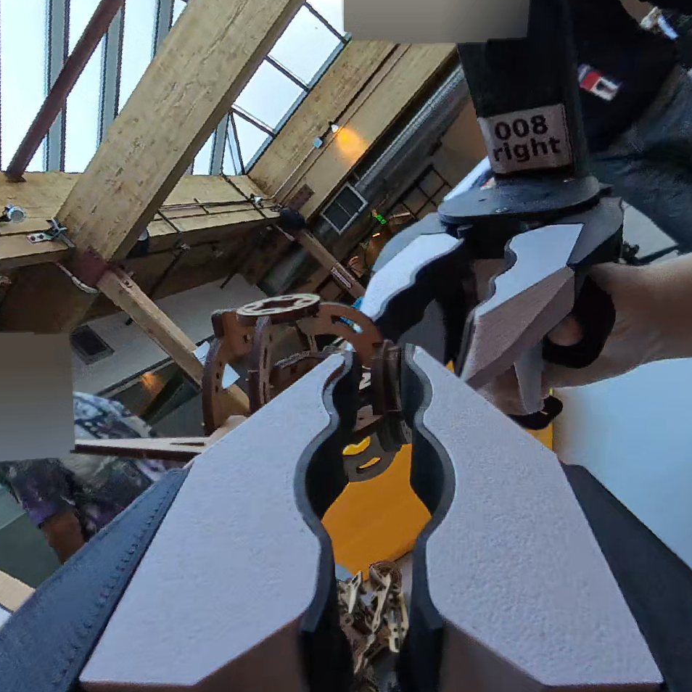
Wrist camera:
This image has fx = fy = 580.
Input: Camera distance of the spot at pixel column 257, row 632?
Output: 0.067 m
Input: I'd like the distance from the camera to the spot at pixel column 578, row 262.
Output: 0.198 m
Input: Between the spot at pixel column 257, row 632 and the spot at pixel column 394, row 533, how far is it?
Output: 0.554 m
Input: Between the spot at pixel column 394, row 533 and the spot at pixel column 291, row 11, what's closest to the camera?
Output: the spot at pixel column 394, row 533
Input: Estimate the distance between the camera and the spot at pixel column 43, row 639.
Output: 0.068 m
